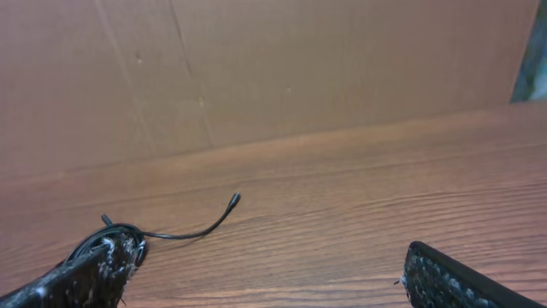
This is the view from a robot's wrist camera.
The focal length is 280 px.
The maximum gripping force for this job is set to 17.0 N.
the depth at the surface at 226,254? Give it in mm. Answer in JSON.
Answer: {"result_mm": 367}
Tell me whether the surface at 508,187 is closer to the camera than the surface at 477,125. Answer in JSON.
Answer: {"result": true}
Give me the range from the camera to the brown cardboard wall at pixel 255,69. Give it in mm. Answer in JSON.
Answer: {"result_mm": 570}
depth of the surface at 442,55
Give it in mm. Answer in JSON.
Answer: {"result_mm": 550}
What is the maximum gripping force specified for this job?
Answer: 17.0 N
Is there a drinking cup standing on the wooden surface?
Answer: No, there is no drinking cup on the wooden surface.
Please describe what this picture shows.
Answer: A coiled black cable lies on a wooden surface in front of a plain brown panel, with dark gripper fingers visible at the lower corners.
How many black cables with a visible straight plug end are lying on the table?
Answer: One cable
